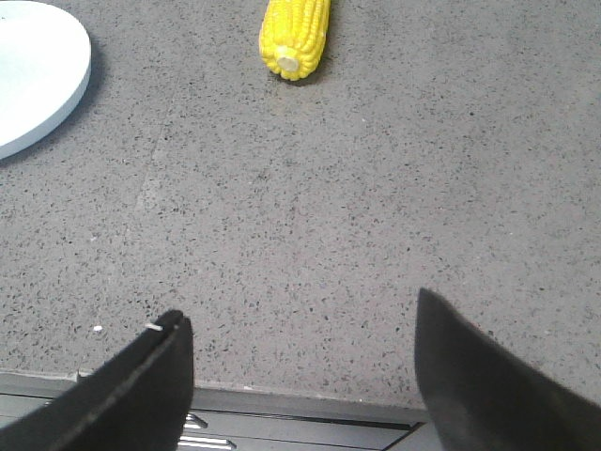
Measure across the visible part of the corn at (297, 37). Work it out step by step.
Actual size ≈ 5.1 cm
Endpoints: (260, 32), (324, 42)
Apparent size = √((324 − 260)² + (42 − 32)²) = 65 px
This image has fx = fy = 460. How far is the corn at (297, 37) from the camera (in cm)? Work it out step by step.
Distance from the camera = focal length × actual size ÷ apparent size = 460 × 5.1 ÷ 65 = 36.1 cm
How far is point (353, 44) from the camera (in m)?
0.41
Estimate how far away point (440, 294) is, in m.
0.28
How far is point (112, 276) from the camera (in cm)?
29.4
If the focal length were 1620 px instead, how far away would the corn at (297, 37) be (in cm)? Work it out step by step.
Distance from the camera = focal length × actual size ÷ apparent size = 1620 × 5.1 ÷ 65 = 127.1 cm
